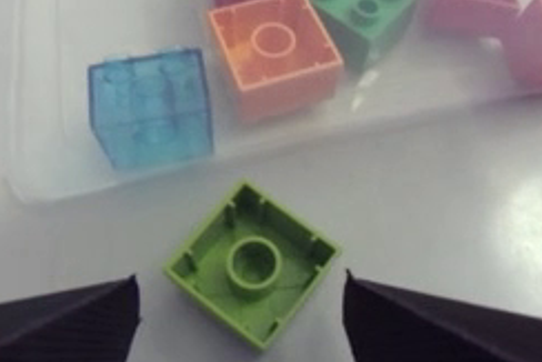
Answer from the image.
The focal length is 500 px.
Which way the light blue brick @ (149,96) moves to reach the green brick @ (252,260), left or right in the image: right.
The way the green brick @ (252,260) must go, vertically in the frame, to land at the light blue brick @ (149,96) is up.
